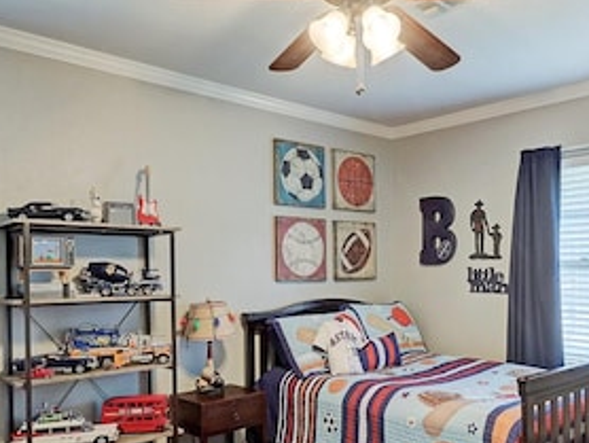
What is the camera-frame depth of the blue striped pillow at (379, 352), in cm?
384.6
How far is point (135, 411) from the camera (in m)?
3.068
